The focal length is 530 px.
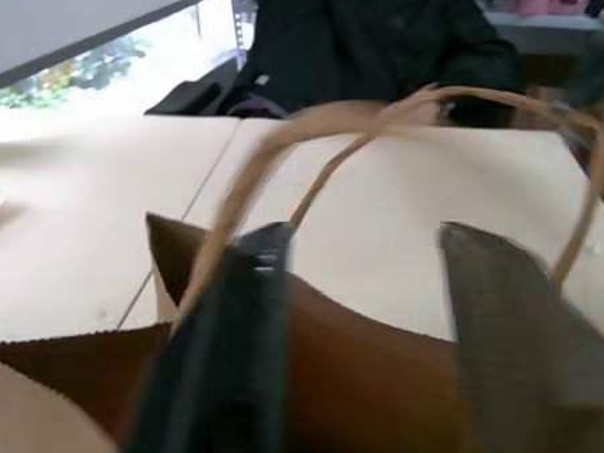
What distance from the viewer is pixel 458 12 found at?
1016 millimetres

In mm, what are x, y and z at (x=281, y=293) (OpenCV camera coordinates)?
(-3, 10, 78)

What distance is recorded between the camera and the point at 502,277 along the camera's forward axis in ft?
0.244

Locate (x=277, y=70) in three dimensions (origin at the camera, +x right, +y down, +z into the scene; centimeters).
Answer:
(-4.5, -29.5, 99.3)

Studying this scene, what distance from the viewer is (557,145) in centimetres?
61.5

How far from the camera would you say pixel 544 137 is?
2.092 ft

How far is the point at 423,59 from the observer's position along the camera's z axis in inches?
37.91

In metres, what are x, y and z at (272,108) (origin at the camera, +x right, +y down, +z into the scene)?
(-0.052, -0.212, 0.945)

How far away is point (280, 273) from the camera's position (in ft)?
0.264

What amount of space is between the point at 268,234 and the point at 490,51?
0.993m

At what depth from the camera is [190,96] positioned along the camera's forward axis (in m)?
1.051

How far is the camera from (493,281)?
0.076 meters

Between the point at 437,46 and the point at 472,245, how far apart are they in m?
0.983

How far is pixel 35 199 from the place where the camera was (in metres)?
0.524
